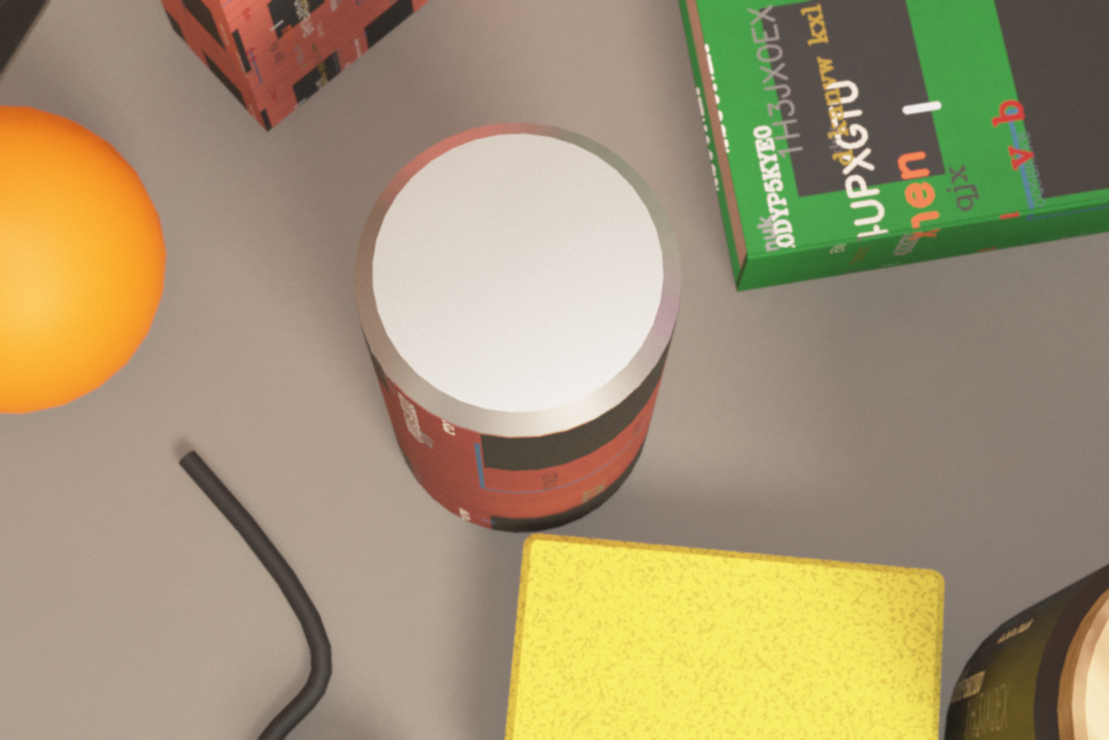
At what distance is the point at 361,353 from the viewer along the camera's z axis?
518 millimetres

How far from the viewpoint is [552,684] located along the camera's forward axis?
0.471m

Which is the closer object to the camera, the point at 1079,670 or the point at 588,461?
the point at 1079,670

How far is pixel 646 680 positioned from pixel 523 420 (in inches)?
4.23

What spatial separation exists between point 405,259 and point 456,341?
0.020 m

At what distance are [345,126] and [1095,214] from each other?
0.198 m

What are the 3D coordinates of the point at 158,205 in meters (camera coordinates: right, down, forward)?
(-0.105, -0.044, 0.527)

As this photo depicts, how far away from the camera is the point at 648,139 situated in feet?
1.749

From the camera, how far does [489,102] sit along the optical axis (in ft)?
1.757

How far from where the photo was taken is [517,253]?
39.7 centimetres

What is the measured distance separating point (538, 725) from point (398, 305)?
12.5 cm

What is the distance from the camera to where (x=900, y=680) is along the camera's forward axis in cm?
47.2

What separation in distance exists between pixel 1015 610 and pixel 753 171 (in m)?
0.129

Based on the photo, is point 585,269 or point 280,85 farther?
point 280,85

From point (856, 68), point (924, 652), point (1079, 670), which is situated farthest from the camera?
point (856, 68)

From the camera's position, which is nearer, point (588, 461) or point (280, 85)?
point (588, 461)

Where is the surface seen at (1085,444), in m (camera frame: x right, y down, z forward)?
(0.137, 0.019, 0.514)

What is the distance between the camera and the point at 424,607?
502mm

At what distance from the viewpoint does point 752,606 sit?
1.563 ft

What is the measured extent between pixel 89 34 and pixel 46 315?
0.114 meters

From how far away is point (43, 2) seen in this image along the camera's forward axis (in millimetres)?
1287

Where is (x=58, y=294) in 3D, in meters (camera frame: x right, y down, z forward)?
(-0.114, -0.017, 0.457)

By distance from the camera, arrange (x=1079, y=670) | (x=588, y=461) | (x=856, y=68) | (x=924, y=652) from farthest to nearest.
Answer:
(x=856, y=68) → (x=924, y=652) → (x=588, y=461) → (x=1079, y=670)
